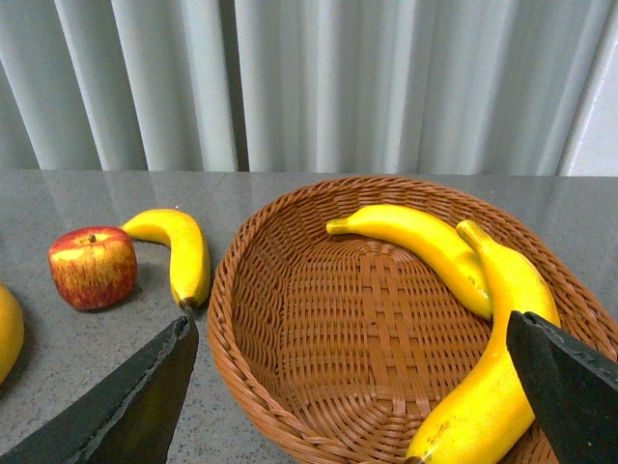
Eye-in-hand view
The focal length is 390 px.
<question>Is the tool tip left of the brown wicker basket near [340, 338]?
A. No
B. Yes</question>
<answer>B. Yes</answer>
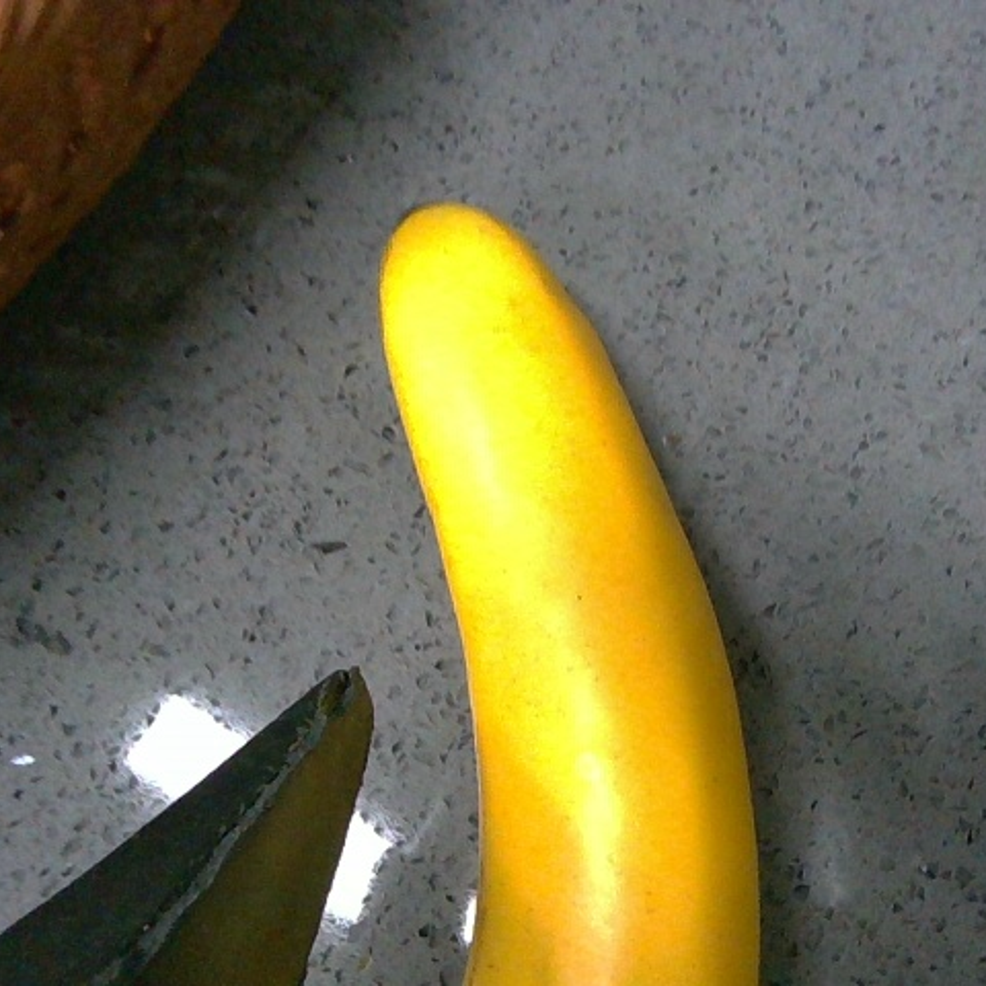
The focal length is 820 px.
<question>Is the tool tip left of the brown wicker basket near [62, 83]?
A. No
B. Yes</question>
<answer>A. No</answer>
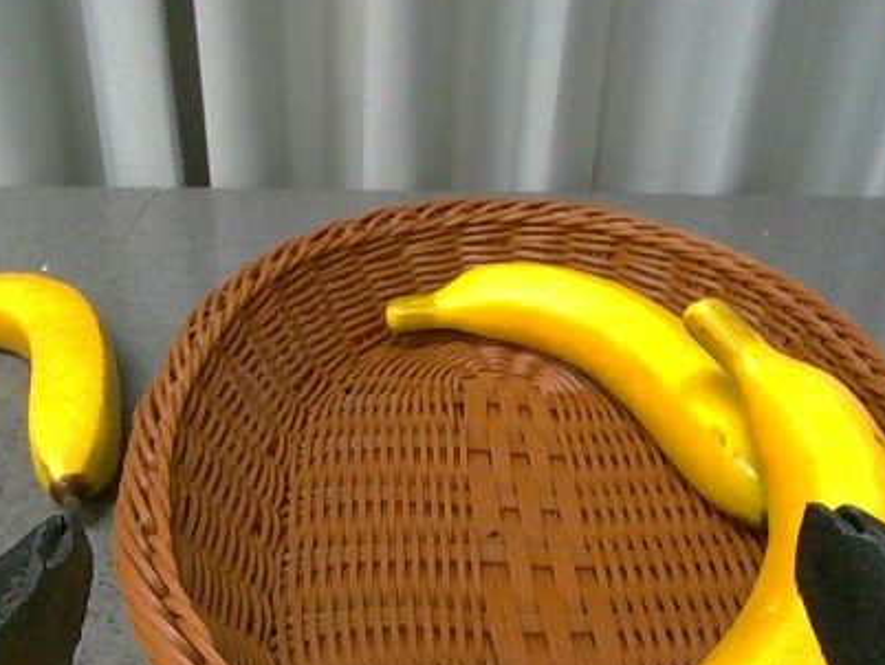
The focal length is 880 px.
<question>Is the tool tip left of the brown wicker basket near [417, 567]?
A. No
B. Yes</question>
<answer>B. Yes</answer>
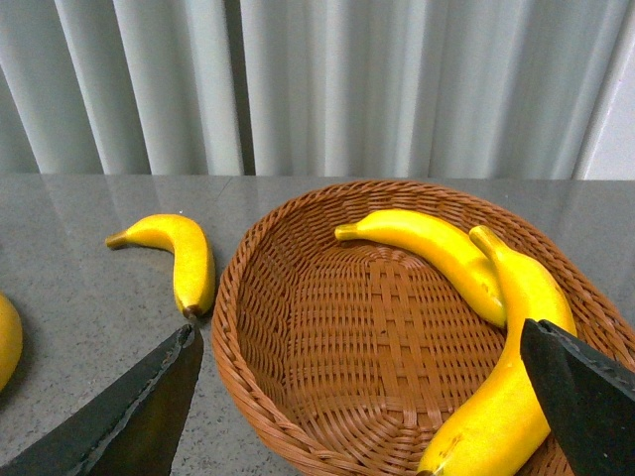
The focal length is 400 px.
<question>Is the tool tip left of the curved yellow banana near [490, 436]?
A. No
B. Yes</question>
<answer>B. Yes</answer>
